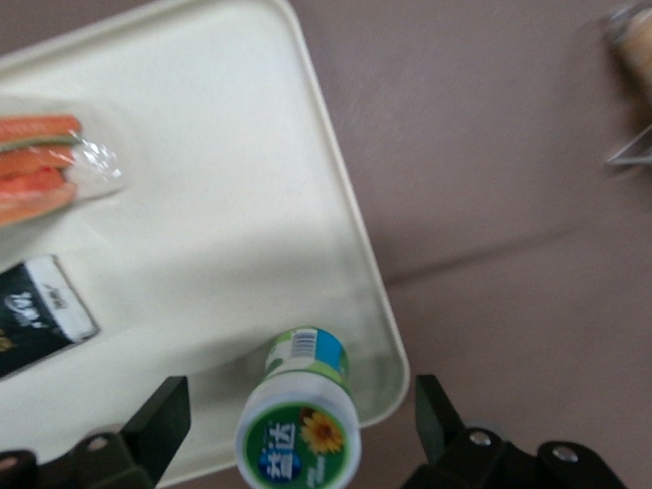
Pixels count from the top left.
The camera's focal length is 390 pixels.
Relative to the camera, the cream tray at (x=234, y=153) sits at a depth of 219 millimeters.
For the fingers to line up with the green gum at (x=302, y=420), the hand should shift 2 millimeters to the left.
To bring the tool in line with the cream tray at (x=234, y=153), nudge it left.
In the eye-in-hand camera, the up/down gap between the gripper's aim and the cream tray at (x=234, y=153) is 96 millimeters up.
